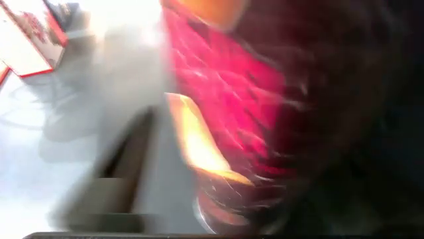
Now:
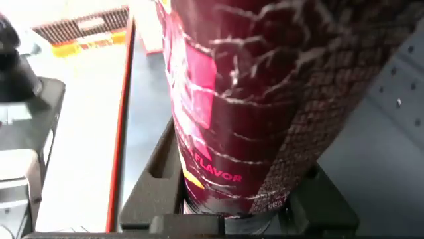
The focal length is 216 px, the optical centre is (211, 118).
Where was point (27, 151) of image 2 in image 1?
out of view
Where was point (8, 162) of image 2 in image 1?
out of view
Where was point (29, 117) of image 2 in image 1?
out of view
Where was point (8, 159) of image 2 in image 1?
out of view
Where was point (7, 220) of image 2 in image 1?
out of view
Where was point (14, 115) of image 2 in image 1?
out of view
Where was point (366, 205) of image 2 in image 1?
out of view
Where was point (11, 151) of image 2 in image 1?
out of view
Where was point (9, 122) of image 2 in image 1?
out of view
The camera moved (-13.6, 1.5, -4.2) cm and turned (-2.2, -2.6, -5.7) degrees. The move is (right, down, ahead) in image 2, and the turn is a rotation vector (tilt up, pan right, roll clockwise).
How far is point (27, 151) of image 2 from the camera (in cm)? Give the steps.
In image 1: out of view, so can't triangulate
Depth ≈ 37.5 cm
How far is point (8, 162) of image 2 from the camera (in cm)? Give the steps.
In image 1: out of view, so can't triangulate
Depth ≈ 35.6 cm
